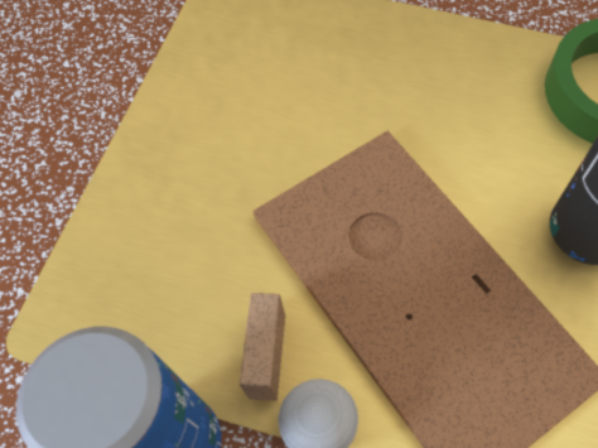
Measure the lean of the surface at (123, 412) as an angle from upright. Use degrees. 90
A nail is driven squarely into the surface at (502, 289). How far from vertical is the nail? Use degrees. 0
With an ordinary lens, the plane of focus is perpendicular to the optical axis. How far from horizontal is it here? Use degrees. 28
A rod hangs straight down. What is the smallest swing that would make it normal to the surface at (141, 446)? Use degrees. 89
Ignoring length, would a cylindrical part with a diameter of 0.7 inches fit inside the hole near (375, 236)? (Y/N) Y
